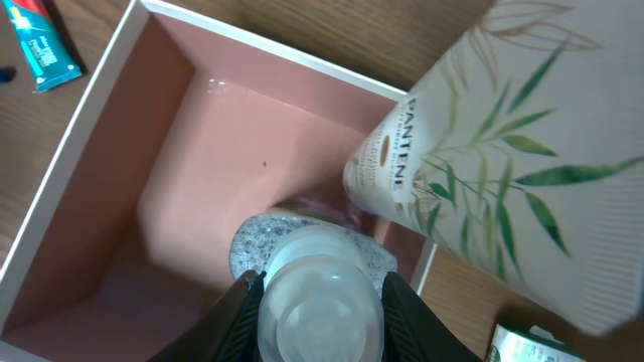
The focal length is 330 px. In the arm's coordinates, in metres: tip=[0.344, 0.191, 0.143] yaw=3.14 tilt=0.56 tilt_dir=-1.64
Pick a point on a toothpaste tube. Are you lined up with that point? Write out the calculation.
Toothpaste tube: at (54, 68)
Spot straight below the gripper: (318, 299)
Offset right in the image ≈ -0.195 m
Offset up in the image ≈ 0.137 m
Image right, in the arm's axes = (cos(yaw), sin(yaw)) = (cos(3.14), sin(3.14)) = (-1.000, 0.002)
Image up, in the arm's axes = (-sin(yaw), cos(yaw)) = (-0.002, -1.000)
Move = offset right × image right + offset up × image up = -0.195 × (-1.000, 0.002) + 0.137 × (-0.002, -1.000) = (0.195, -0.137) m
New position = tip + move = (0.344, 0.191) + (0.195, -0.137) = (0.539, 0.054) m
Distance to move = √(0.195² + (-0.137)²) = 0.238 m
Lined up (within 0.02 m)? 0.238 ≥ 0.02, so no
